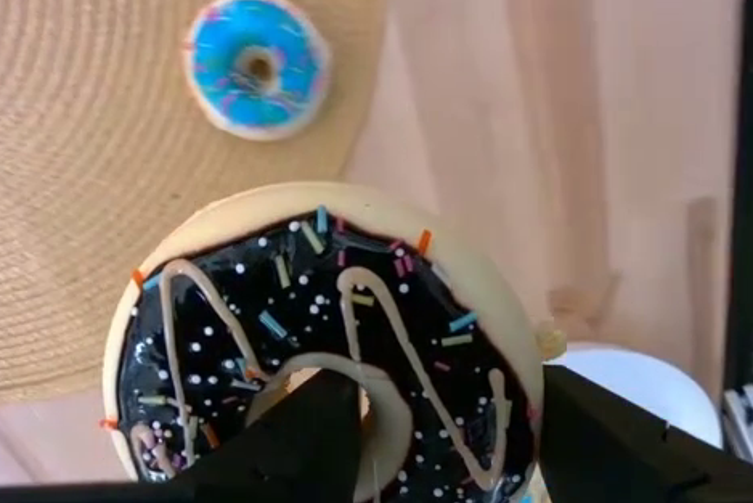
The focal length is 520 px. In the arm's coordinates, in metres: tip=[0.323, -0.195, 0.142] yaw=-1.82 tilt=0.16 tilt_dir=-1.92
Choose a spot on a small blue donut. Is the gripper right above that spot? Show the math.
Small blue donut: at (256, 53)
Where the gripper would land: (452, 380)
Error right in the image ~ -0.045 m
Error up in the image ~ 0.070 m
Image right, in the arm's axes = (cos(yaw), sin(yaw)) = (cos(-1.82), sin(-1.82)) = (-0.247, -0.969)
Image up, in the arm's axes = (-sin(yaw), cos(yaw)) = (0.969, -0.247)
Move = error right * image right + error up * image up = -0.045 * (-0.247, -0.969) + 0.070 * (0.969, -0.247) = (0.079, 0.026) m
Target = tip + move = (0.323, -0.195) + (0.079, 0.026) = (0.402, -0.169) m
Length of the move = sqrt(0.079**2 + 0.026**2) = 0.083 m
Lined up (within 0.02 m)? 0.083 >= 0.02, so no
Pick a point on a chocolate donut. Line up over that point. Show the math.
Chocolate donut: at (309, 277)
Where the gripper would land: (452, 380)
Error right in the image ~ -0.028 m
Error up in the image ~ 0.031 m
Image right, in the arm's axes = (cos(yaw), sin(yaw)) = (cos(-1.82), sin(-1.82)) = (-0.247, -0.969)
Image up, in the arm's axes = (-sin(yaw), cos(yaw)) = (0.969, -0.247)
Move = error right * image right + error up * image up = -0.028 * (-0.247, -0.969) + 0.031 * (0.969, -0.247) = (0.037, 0.019) m
Target = tip + move = (0.323, -0.195) + (0.037, 0.019) = (0.360, -0.176) m
Length of the move = sqrt(0.037**2 + 0.019**2) = 0.042 m
Lined up before the move (within 0.02 m)? 0.042 >= 0.02, so no
